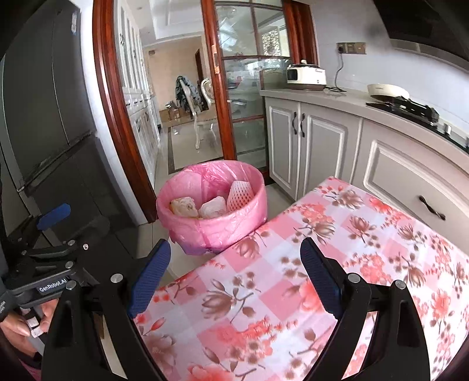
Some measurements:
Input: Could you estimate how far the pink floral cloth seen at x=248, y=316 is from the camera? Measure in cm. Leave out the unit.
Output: 22
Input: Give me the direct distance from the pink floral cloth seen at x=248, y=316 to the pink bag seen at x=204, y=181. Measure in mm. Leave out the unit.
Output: 368
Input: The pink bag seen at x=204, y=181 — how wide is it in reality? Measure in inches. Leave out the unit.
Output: 9
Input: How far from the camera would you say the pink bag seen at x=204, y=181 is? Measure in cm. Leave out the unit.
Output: 50
